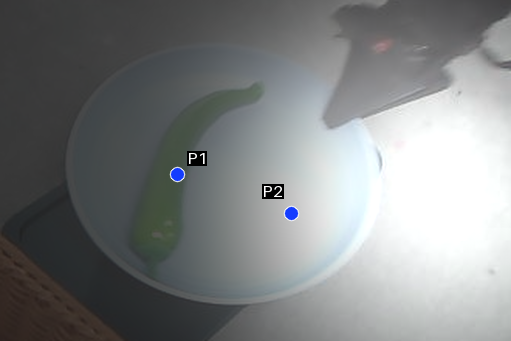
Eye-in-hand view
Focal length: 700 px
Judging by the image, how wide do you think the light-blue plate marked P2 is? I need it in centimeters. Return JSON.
{"answer_cm": 21.9}
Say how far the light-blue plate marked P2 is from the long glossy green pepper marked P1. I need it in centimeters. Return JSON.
{"answer_cm": 9.1}
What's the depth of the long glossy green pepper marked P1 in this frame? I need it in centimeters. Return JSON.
{"answer_cm": 49.2}
